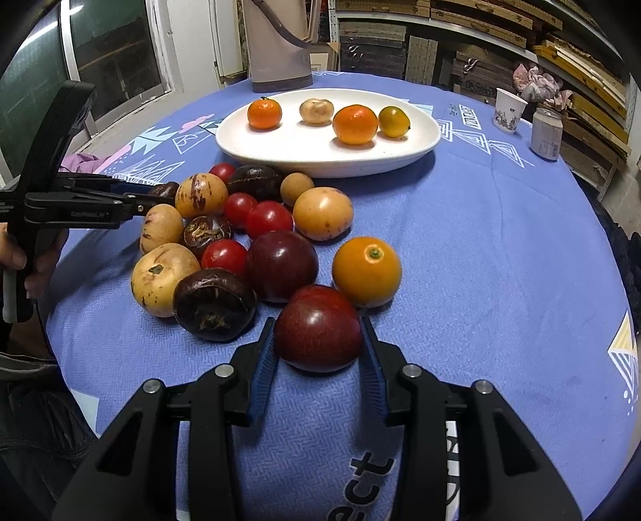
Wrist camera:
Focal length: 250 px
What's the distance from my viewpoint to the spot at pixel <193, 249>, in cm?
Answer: approx. 14.6 centimetres
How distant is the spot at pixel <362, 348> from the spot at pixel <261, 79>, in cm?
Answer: approx. 61.8 centimetres
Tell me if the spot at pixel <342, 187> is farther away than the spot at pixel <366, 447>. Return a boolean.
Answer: true
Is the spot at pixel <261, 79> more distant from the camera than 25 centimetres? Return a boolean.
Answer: true
